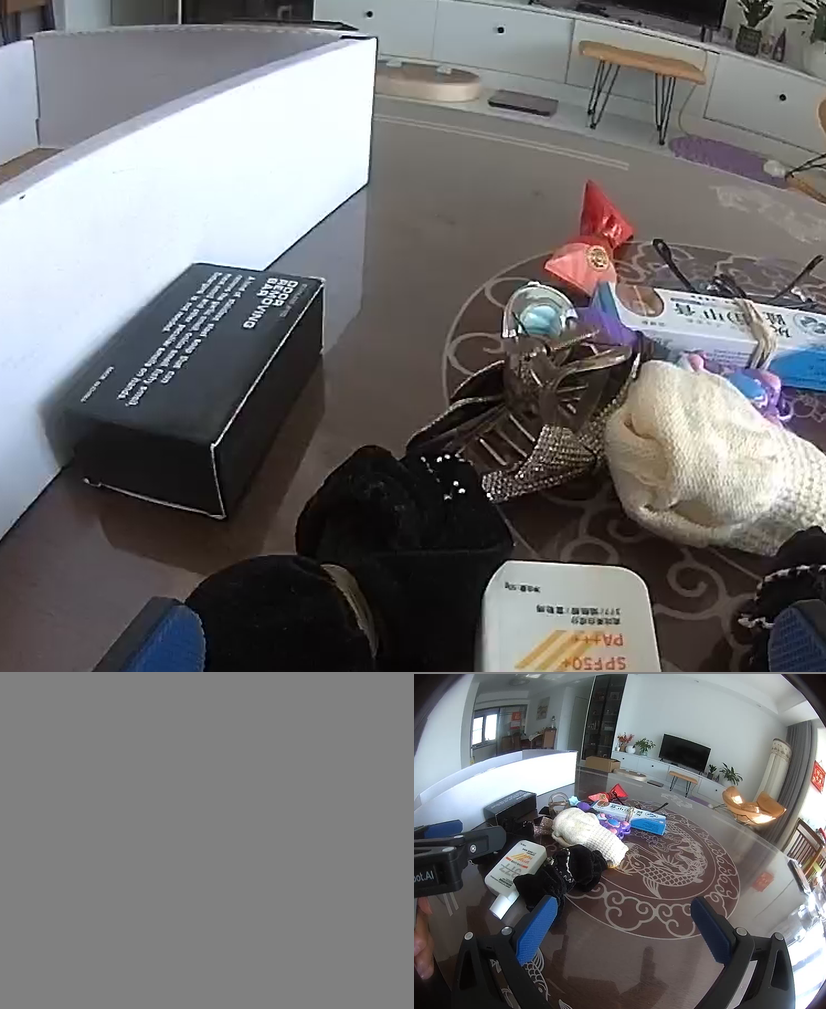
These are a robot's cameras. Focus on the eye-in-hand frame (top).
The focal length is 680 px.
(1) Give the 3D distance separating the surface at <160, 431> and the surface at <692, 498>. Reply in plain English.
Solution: That's roughly 16.1 centimeters.
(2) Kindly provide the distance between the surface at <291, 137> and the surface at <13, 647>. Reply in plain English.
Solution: The distance is about 26.6 centimeters.
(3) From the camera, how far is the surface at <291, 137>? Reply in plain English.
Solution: I'd estimate 33.8 centimeters.
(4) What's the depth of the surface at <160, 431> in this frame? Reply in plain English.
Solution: It's 19.5 centimeters away.
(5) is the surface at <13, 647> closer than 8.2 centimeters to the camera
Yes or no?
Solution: no
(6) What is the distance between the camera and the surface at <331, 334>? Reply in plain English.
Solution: 30.5 centimeters or so.
